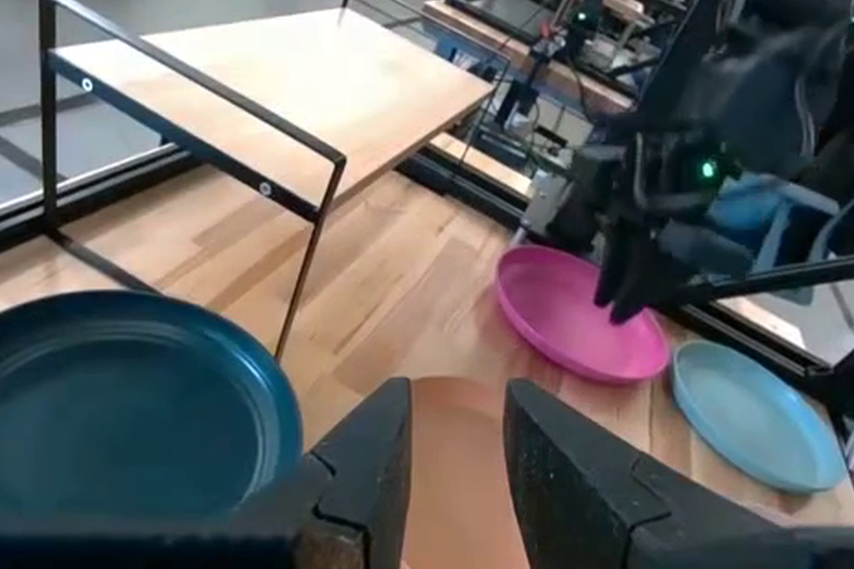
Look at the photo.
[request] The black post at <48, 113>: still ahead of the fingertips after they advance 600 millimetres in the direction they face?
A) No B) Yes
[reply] A) No
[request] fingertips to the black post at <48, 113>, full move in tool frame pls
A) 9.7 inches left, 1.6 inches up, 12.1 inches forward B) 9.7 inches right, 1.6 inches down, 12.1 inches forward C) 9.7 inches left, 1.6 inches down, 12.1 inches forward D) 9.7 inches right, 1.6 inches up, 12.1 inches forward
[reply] A) 9.7 inches left, 1.6 inches up, 12.1 inches forward
